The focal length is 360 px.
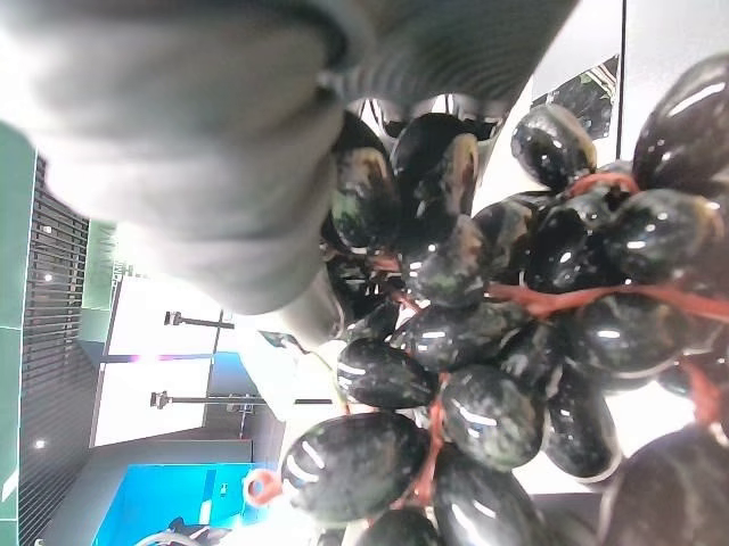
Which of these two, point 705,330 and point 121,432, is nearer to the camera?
point 705,330

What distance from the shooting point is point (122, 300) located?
3.618 feet

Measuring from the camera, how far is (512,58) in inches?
2.73

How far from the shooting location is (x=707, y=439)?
0.083m

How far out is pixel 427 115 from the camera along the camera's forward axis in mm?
90

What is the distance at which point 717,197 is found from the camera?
0.080m

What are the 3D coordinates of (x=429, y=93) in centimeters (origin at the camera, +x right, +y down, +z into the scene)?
(1.7, -4.0, 7.4)

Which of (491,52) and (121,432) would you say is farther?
(121,432)

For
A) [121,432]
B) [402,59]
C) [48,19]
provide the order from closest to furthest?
[48,19], [402,59], [121,432]

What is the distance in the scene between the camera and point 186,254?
0.204 feet

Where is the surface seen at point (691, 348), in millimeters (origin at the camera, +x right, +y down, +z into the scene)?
(81, 14, 84)

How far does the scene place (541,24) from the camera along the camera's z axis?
0.063 metres

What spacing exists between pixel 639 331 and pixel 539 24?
0.065 m

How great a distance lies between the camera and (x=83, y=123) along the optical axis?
0.142 ft

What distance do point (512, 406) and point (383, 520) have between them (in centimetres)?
4.0

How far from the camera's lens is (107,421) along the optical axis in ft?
3.558

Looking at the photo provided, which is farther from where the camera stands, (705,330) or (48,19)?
(705,330)

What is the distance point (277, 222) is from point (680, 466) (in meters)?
0.106

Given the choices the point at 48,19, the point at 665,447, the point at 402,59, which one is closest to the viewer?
the point at 48,19

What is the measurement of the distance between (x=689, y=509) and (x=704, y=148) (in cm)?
8.1

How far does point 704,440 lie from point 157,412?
4.433 feet

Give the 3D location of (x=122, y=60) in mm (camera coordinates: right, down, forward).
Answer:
(-24, -25, 39)

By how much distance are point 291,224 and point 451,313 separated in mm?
43
